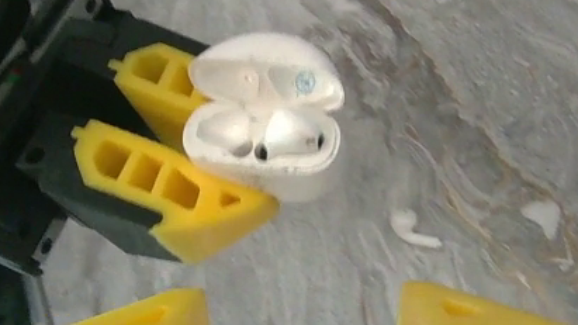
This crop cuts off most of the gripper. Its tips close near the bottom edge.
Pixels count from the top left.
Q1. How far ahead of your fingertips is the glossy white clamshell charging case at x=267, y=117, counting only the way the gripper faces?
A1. about 7 cm

